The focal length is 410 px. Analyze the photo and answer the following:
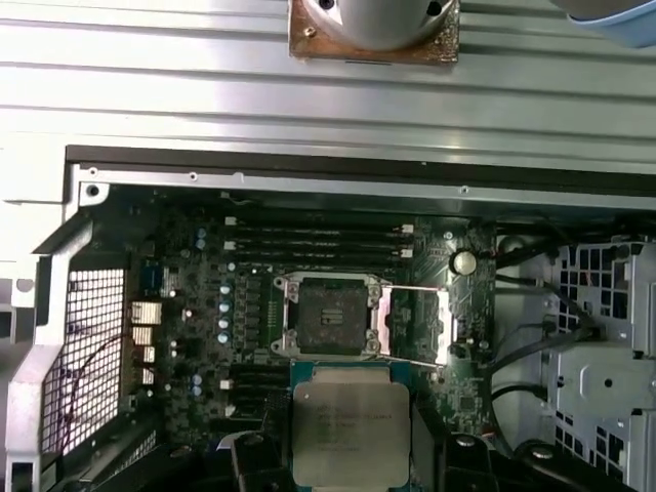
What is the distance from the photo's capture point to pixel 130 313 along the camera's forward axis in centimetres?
31.8

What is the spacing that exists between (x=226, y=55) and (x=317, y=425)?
0.348 meters

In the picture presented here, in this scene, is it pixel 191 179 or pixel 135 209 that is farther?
pixel 135 209

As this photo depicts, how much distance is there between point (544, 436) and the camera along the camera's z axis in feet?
1.210

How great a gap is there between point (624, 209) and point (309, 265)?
0.224 metres

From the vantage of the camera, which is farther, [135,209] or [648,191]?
[135,209]

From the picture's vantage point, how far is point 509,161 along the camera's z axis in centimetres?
38.5

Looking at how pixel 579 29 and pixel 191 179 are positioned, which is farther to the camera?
pixel 579 29

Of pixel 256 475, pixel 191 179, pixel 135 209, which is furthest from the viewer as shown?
pixel 135 209

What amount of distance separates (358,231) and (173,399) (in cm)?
21.4

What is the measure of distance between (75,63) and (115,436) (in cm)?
32.9

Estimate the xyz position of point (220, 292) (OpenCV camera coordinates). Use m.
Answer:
(-0.090, 0.036, 0.349)

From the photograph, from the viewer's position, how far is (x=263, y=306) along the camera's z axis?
1.147 ft

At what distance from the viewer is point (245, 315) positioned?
347mm

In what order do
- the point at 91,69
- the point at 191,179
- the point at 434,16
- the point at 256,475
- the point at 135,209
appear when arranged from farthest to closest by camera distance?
the point at 91,69 > the point at 434,16 > the point at 135,209 > the point at 191,179 > the point at 256,475

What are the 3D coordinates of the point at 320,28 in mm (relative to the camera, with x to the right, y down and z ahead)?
(-5, -203, 370)

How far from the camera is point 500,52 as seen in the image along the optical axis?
386mm

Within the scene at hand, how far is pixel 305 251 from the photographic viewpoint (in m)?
0.352

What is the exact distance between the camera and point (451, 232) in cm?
35.8

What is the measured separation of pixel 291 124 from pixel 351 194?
0.195 metres

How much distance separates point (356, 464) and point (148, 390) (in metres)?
0.253

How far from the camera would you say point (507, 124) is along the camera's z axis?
386mm

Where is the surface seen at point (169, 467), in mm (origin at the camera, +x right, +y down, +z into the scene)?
(-37, 52, 96)
